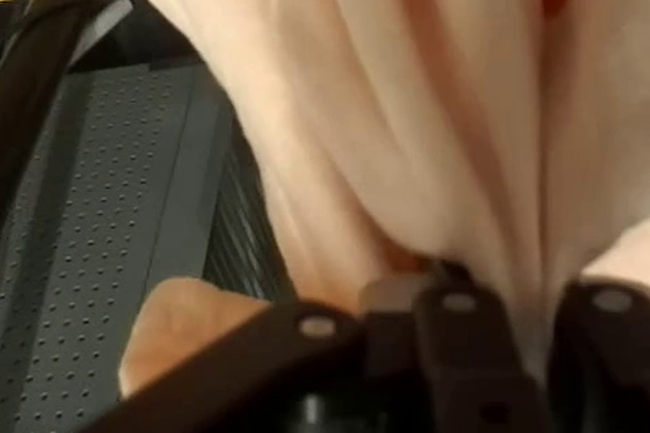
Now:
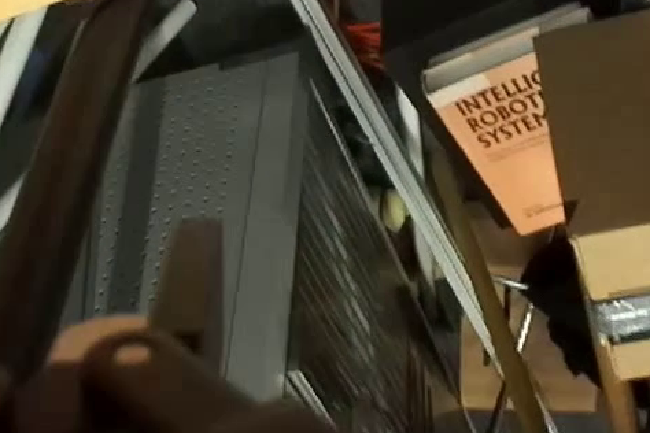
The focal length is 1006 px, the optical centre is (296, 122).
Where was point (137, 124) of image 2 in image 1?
[62, 115]
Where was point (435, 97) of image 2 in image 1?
hidden
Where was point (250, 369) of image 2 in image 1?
hidden
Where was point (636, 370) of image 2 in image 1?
hidden
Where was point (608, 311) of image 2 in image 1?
hidden
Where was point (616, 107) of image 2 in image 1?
hidden
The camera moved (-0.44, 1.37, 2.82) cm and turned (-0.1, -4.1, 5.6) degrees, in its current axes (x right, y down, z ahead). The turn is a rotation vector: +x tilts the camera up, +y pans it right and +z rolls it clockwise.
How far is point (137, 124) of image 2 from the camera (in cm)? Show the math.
In image 1: (62, 115)
Lens distortion: small
With the camera's turn undone = (62, 115) rotated by (0.1, 4.1, -5.6) degrees = (137, 132)
Shift in y = 132 - 124 = 8 px, too small to triangulate
Depth by eye ≈ 148.8 cm
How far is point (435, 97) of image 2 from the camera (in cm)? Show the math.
In image 1: hidden, so can't triangulate
Depth by eye ≈ 109.4 cm
